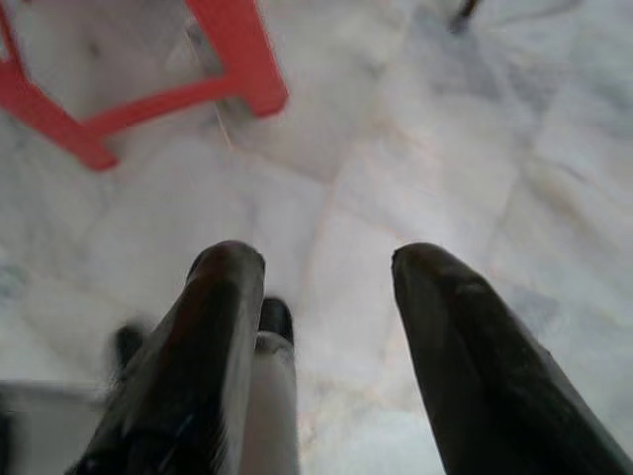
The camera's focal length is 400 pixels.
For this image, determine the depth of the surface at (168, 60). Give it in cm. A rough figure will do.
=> 60 cm.
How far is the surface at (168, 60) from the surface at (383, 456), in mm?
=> 696 mm.
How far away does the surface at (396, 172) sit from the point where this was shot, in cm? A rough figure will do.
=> 62 cm.
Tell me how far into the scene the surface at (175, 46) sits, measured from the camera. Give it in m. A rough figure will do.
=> 0.60 m.
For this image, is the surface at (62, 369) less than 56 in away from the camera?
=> Yes.
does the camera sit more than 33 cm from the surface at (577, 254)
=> Yes.
